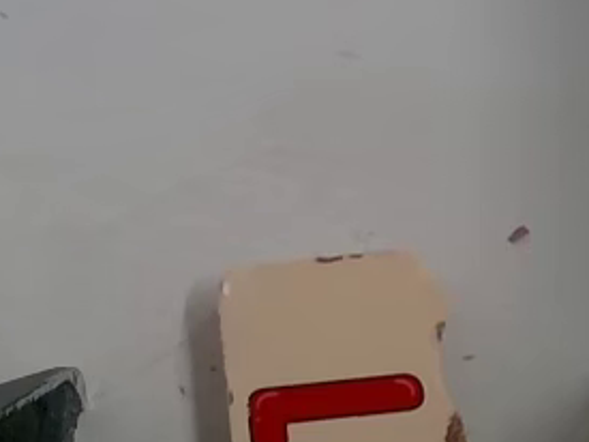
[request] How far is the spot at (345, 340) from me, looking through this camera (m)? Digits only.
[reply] 0.103
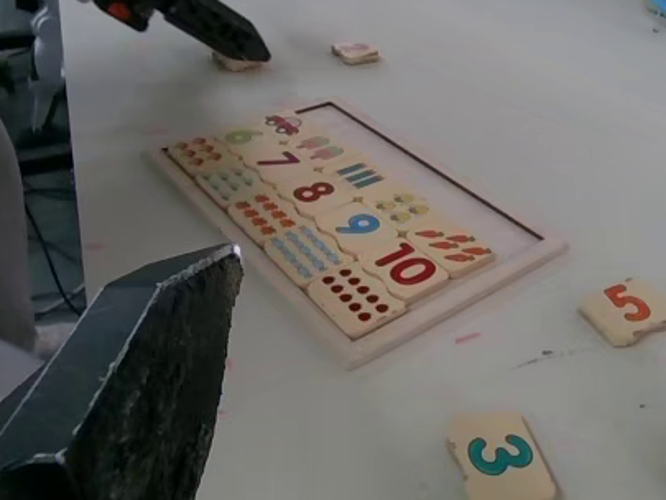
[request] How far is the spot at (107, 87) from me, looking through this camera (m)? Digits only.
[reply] 0.444
